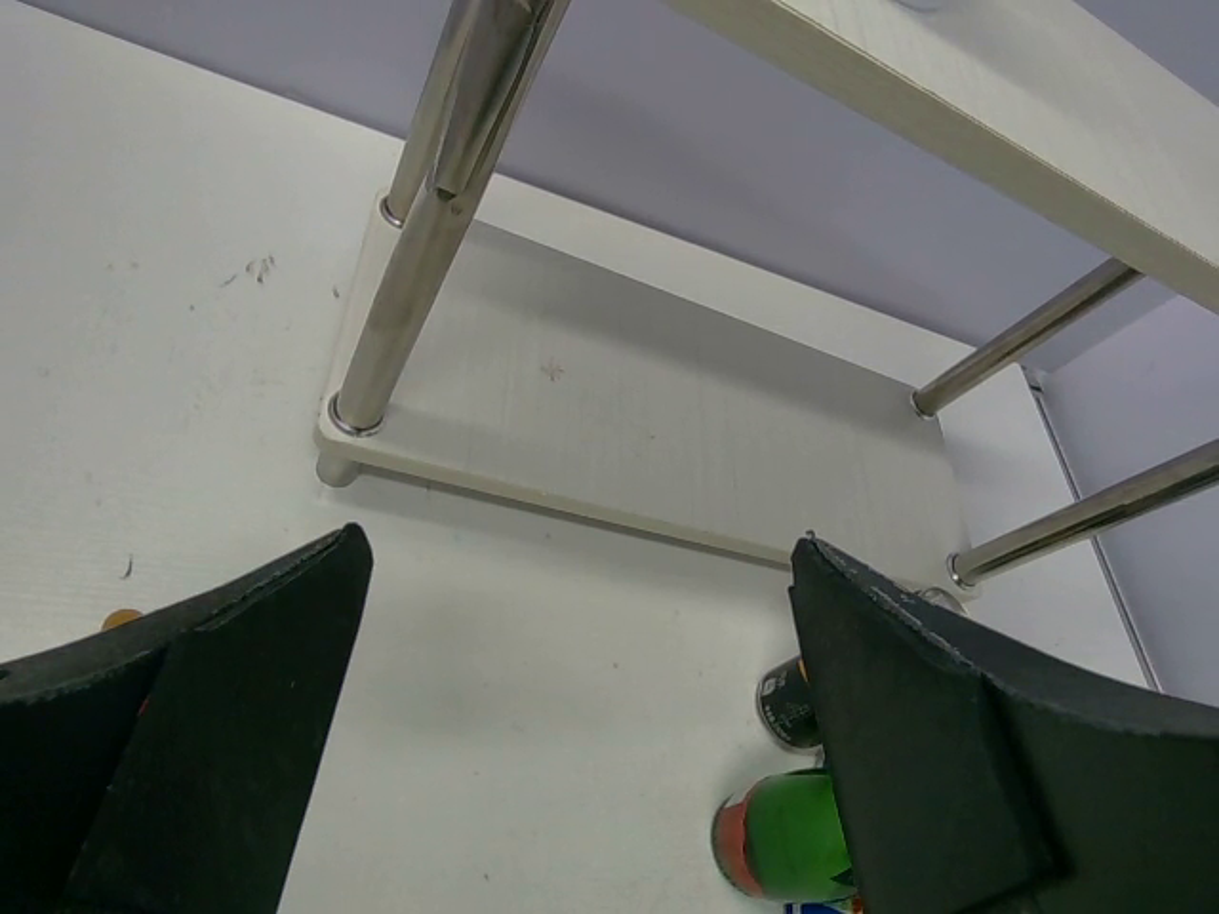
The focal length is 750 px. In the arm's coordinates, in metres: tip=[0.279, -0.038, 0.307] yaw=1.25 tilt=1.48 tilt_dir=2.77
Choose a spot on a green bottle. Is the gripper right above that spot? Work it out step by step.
Green bottle: pixel (776, 833)
Going straight down, the gripper lands at: (327, 784)
Error right in the image ≈ 0.228 m
Error up in the image ≈ -0.014 m
Image right, in the arm's axes = (cos(yaw), sin(yaw)) = (cos(1.25), sin(1.25)) = (0.315, 0.949)
Image up, in the arm's axes = (-sin(yaw), cos(yaw)) = (-0.949, 0.315)
Move = error right × image right + error up × image up = 0.228 × (0.315, 0.949) + (-0.014) × (-0.949, 0.315) = (0.085, 0.212) m
Target = tip + move = (0.279, -0.038) + (0.085, 0.212) = (0.364, 0.174) m
Length of the move = √(0.085² + 0.212²) = 0.228 m
Lined up (within 0.02 m)? 0.228 ≥ 0.02, so no
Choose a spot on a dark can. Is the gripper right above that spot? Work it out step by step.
Dark can: pixel (785, 699)
Going straight down, the gripper lands at: (327, 784)
Error right in the image ≈ 0.269 m
Error up in the image ≈ 0.071 m
Image right, in the arm's axes = (cos(yaw), sin(yaw)) = (cos(1.25), sin(1.25)) = (0.315, 0.949)
Image up, in the arm's axes = (-sin(yaw), cos(yaw)) = (-0.949, 0.315)
Move = error right × image right + error up × image up = 0.269 × (0.315, 0.949) + 0.071 × (-0.949, 0.315) = (0.017, 0.278) m
Target = tip + move = (0.279, -0.038) + (0.017, 0.278) = (0.296, 0.240) m
Length of the move = √(0.017² + 0.278²) = 0.279 m
Lined up (within 0.02 m)? 0.279 ≥ 0.02, so no
